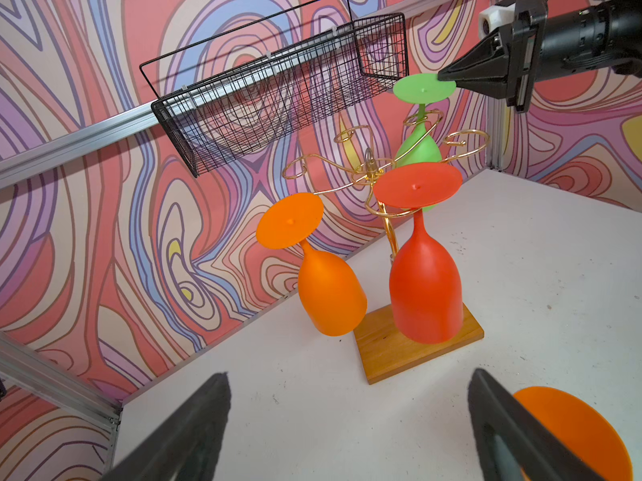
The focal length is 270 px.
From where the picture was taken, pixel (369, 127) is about 0.650 metres away.
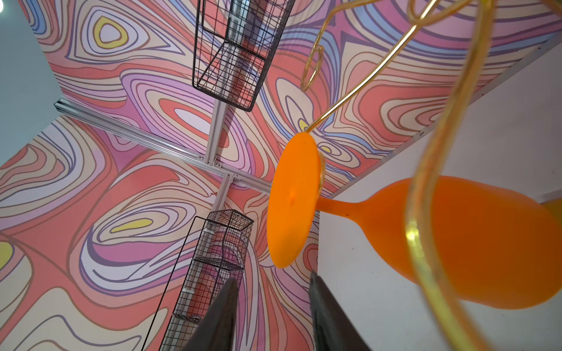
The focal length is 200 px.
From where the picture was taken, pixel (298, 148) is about 0.121 metres away.
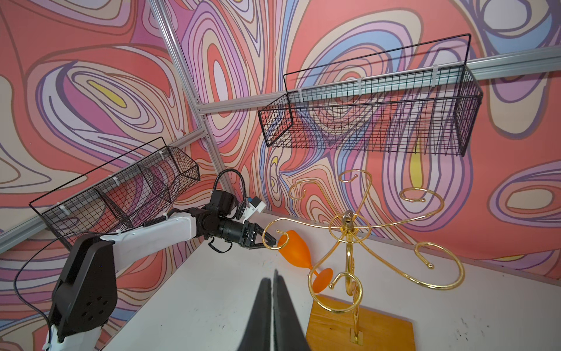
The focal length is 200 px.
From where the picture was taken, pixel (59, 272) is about 0.533 metres away.
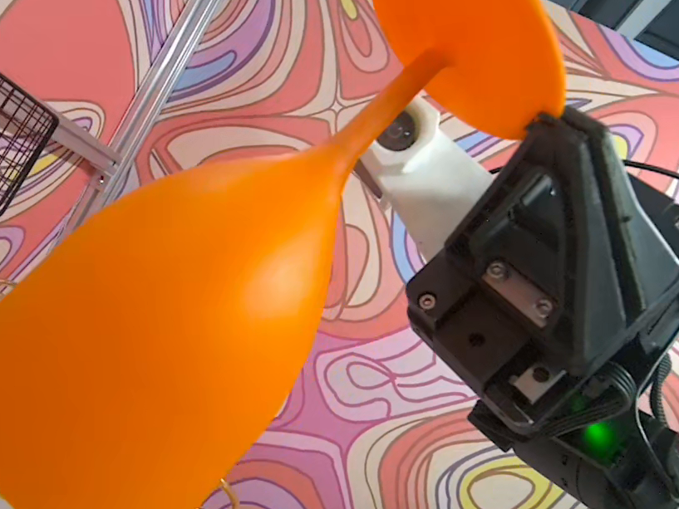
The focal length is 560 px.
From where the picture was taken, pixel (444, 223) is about 0.271 metres away.
